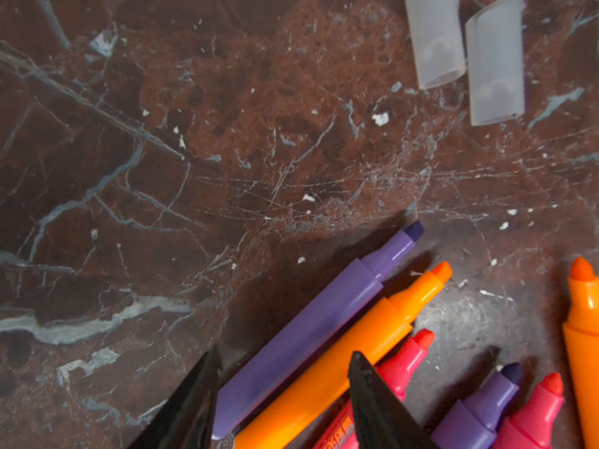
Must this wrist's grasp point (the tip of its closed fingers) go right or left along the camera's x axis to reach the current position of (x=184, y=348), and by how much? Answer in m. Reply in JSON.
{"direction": "left", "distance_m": 0.049}

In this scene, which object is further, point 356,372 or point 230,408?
point 230,408

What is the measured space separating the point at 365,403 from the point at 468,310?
0.211 feet

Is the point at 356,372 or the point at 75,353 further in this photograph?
the point at 75,353

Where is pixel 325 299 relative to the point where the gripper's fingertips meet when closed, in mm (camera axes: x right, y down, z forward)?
(17, -21, 12)

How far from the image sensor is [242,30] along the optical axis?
0.337 feet

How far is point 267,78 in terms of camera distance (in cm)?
10.4

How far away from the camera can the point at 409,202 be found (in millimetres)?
109

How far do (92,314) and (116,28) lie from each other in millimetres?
123

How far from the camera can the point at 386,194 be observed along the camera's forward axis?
10.9cm

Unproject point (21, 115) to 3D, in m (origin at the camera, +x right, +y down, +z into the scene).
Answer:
(-0.128, -0.047, 0.107)

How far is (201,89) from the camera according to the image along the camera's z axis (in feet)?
0.345

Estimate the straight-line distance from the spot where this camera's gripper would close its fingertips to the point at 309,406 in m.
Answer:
0.027

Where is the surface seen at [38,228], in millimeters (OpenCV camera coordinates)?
(-126, 2, 112)

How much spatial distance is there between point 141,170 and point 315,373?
11.3cm

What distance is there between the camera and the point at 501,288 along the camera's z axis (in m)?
0.112

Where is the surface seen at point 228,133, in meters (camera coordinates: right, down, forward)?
(-0.031, -0.037, 0.107)

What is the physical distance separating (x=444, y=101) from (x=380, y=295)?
0.079 meters

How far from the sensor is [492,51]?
0.093m

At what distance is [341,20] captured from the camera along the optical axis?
0.335 feet

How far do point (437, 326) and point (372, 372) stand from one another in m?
0.049

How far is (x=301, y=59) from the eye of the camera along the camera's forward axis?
104 millimetres

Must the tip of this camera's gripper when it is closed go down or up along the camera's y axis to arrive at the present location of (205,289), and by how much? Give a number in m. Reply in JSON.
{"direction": "up", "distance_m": 0.022}

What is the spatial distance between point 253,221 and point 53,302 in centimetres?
10.8
